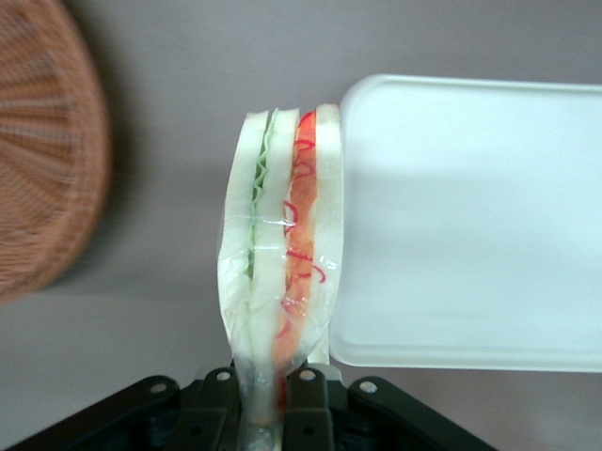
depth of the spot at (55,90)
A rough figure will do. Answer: Approx. 268 millimetres.
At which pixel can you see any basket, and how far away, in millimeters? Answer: (48,149), 283 millimetres
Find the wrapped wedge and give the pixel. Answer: (281,272)
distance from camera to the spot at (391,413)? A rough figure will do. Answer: Approx. 97 millimetres.
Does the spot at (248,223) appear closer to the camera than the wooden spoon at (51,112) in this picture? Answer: No wooden spoon visible.
